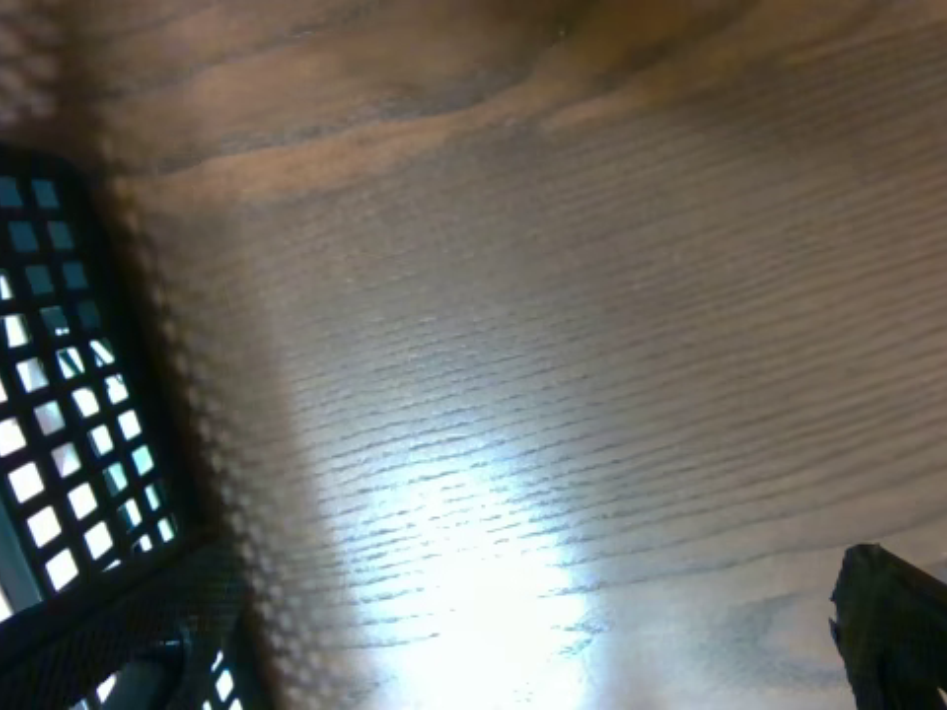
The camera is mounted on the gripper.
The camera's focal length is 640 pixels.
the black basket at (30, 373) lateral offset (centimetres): left: 13.2
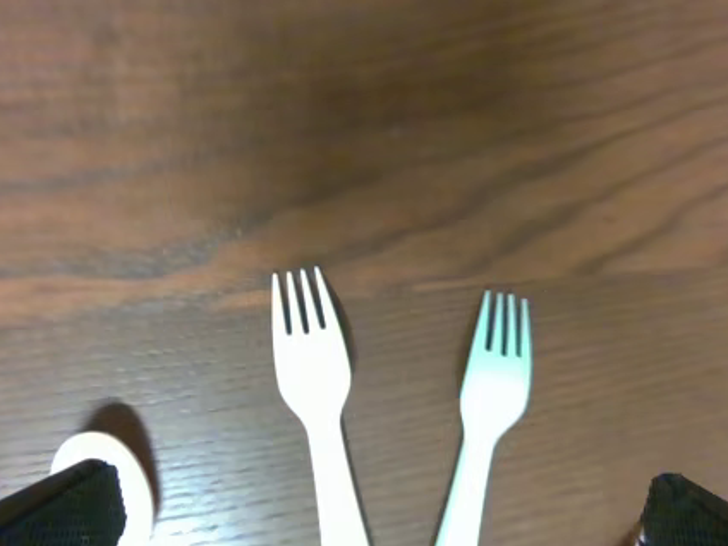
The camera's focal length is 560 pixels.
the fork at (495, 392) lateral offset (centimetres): right: 4.3
